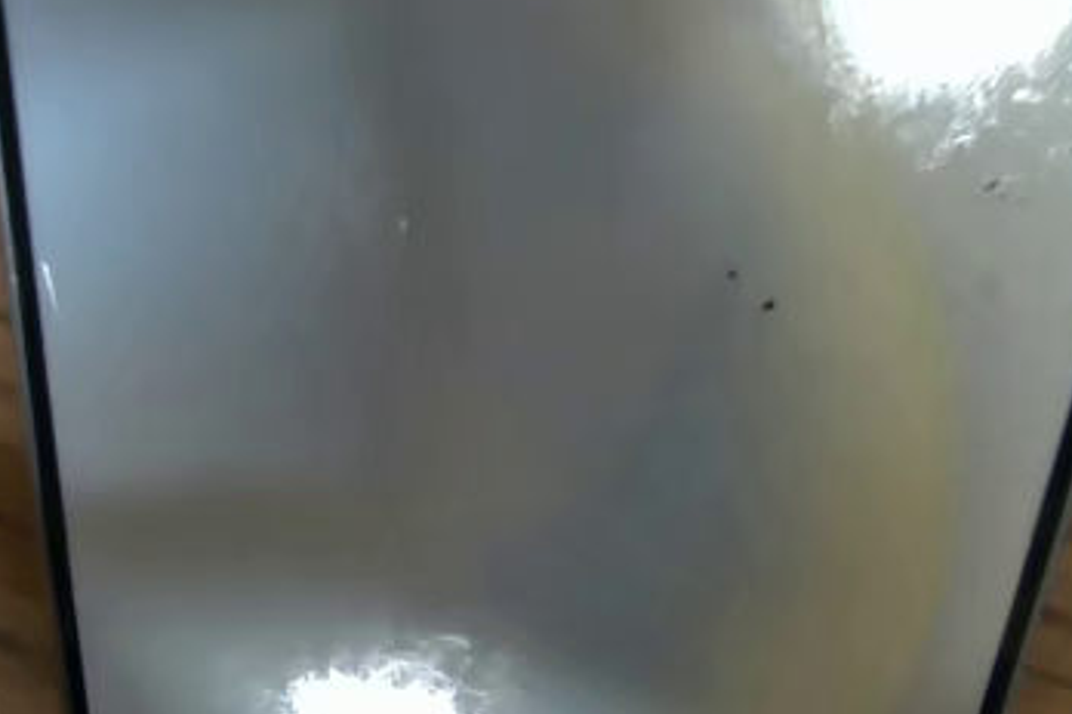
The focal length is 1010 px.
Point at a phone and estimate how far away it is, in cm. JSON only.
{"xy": [577, 269], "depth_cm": 6.8}
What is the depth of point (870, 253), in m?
0.068
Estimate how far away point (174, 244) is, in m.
0.069
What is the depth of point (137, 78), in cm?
6.6
